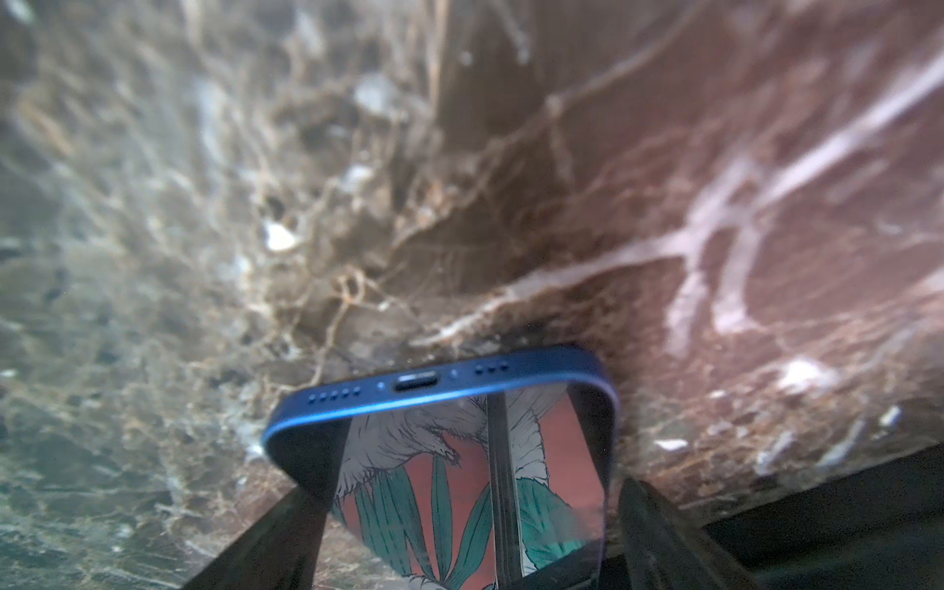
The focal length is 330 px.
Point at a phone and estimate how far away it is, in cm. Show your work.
Location: (457, 461)
Edge pixels: (280, 467), (610, 467)
Apparent size = 610 - 280 = 330 px
Real size ~ 8.1 cm
Distance from the camera = focal length * real size / apparent size = 330 * 8.1 / 330 = 8.1 cm
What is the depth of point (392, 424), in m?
0.07
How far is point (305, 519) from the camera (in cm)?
8.3
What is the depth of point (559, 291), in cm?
5.3
